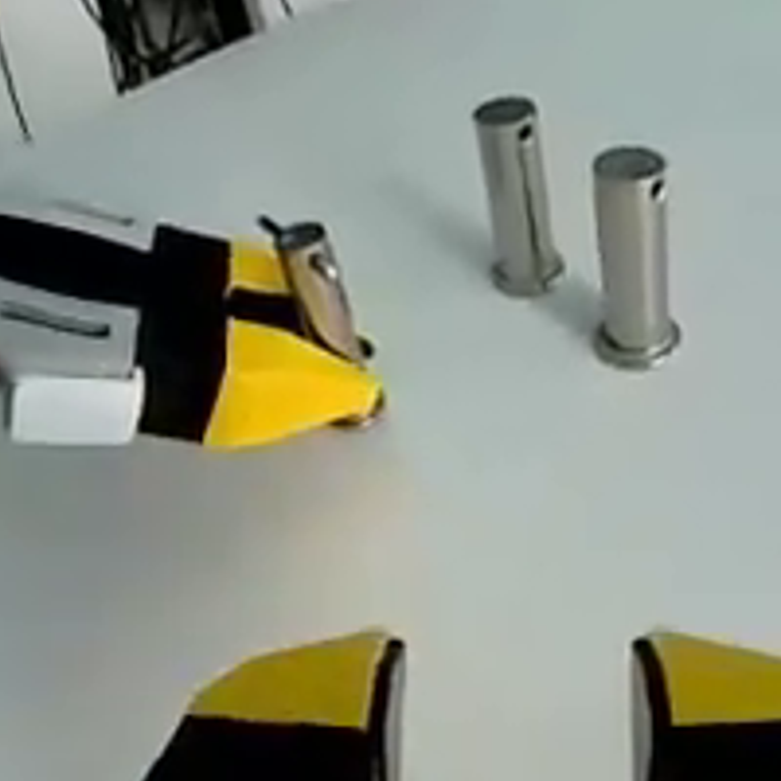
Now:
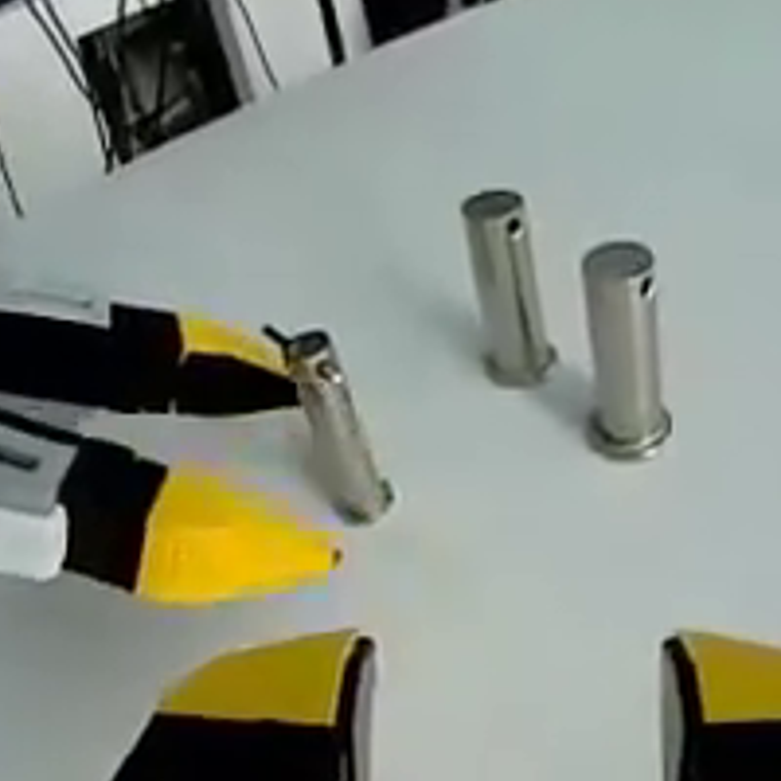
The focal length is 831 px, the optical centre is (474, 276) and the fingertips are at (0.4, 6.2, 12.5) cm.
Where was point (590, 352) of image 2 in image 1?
[598, 259]
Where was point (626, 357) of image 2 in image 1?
[634, 264]
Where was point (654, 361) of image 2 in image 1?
[662, 269]
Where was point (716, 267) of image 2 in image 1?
[724, 186]
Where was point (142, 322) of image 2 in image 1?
[186, 242]
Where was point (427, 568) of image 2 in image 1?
[430, 476]
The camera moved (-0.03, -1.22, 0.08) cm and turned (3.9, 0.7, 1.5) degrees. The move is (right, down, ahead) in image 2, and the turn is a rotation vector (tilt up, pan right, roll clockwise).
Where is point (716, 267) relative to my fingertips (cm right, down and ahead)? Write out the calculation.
In image 1: (724, 186)
Lens distortion: too large to triangulate
Depth by eye ~ 31.9 cm
Right of the camera ~ 9.6 cm
Down from the camera ~ -0.4 cm
Offset = (right, down, depth) - fingertips = (9.6, -0.4, 31.9) - (0.4, 6.2, 12.5) = (9.2, -6.6, 19.4) cm
Would the fingertips close on that exact spot? no
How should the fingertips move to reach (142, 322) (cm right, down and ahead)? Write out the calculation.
In image 1: (186, 242)
Lens distortion: too large to triangulate
Depth by eye ~ 22.3 cm
Right of the camera ~ -9.5 cm
Down from the camera ~ 1.3 cm
Offset = (right, down, depth) - fingertips = (-9.5, 1.3, 22.3) - (0.4, 6.2, 12.5) = (-9.9, -4.9, 9.8) cm
Would the fingertips close on that exact spot? no
